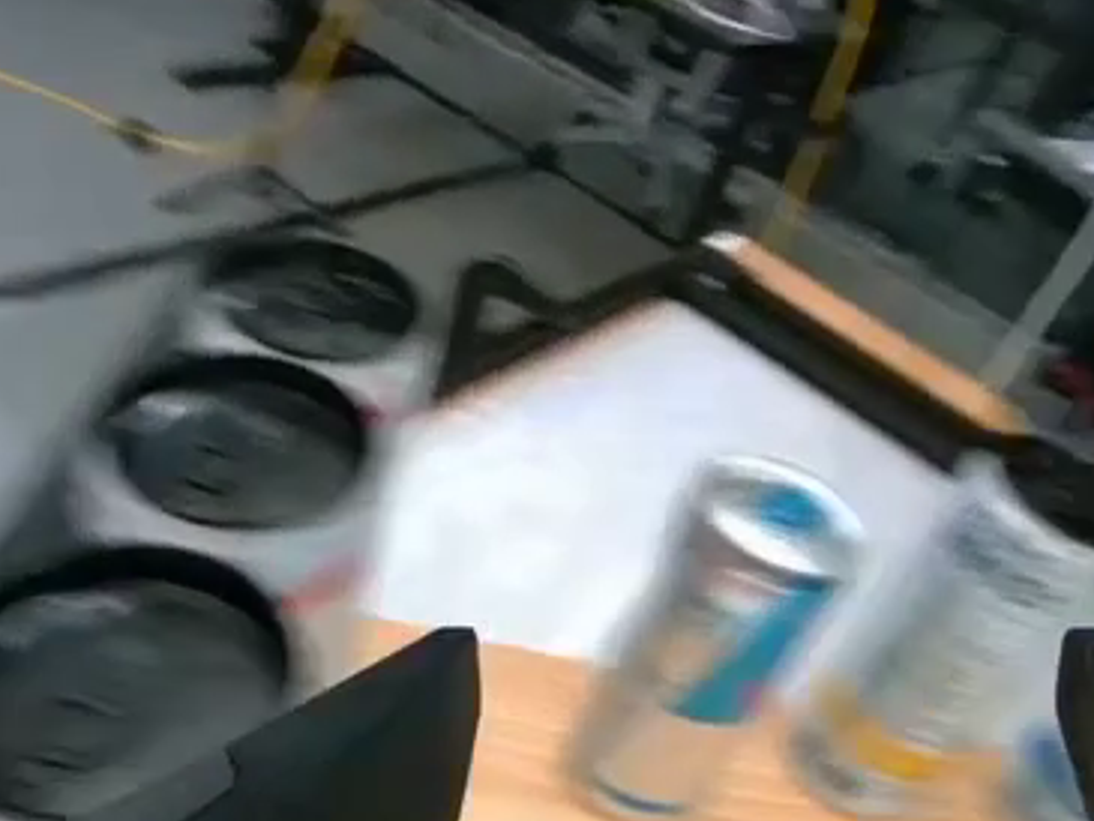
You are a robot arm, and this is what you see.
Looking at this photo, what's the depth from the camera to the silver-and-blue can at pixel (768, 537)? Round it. 27 centimeters.
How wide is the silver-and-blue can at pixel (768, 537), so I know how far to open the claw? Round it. 5 centimeters.
